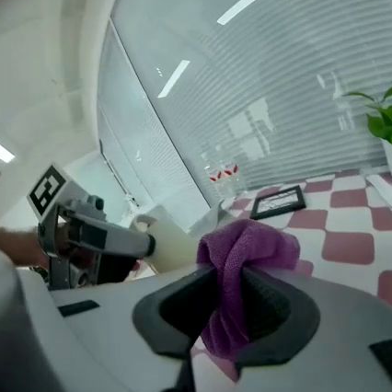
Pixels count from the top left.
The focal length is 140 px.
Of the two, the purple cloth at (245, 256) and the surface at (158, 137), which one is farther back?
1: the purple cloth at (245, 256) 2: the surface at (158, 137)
2

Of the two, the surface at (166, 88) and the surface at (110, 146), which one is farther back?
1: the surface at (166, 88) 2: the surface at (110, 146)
2

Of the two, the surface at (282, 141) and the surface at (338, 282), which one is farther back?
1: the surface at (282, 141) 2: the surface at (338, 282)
1

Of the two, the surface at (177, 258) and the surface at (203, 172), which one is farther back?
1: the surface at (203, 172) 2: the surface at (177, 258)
1

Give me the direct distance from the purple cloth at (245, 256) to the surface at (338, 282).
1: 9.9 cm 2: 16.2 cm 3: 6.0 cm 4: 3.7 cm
2

